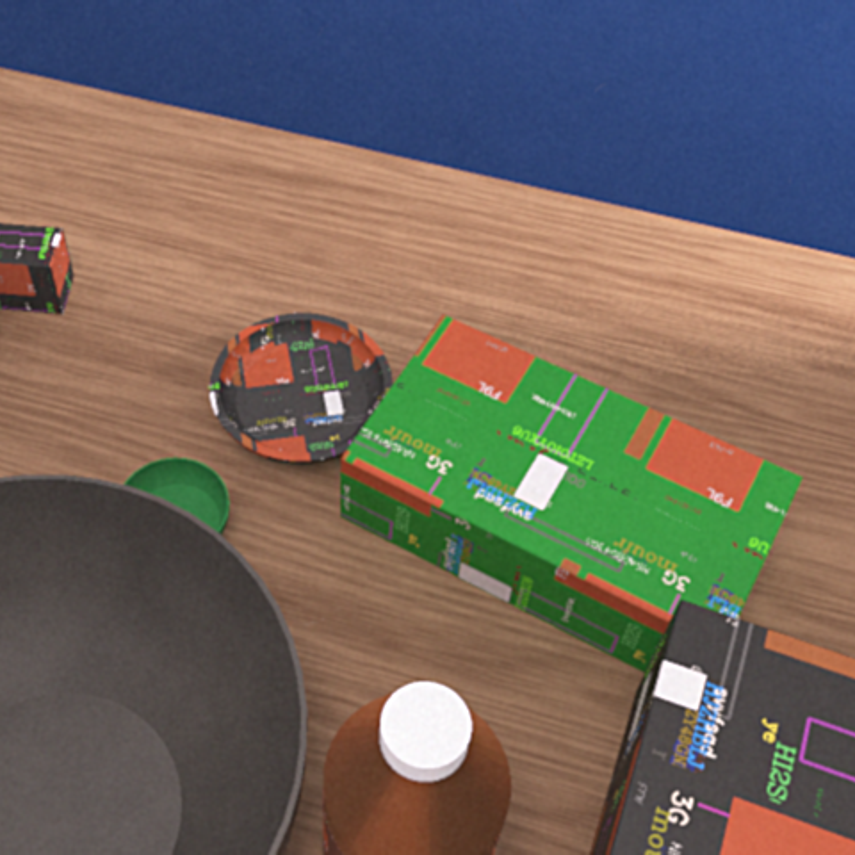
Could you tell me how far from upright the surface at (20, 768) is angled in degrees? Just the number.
90
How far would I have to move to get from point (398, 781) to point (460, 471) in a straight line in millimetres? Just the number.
215
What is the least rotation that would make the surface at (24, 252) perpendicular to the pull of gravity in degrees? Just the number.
0
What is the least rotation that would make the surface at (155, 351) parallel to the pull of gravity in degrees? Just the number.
90
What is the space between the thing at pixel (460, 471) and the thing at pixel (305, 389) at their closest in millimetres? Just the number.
5
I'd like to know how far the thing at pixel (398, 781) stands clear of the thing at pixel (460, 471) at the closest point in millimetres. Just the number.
110
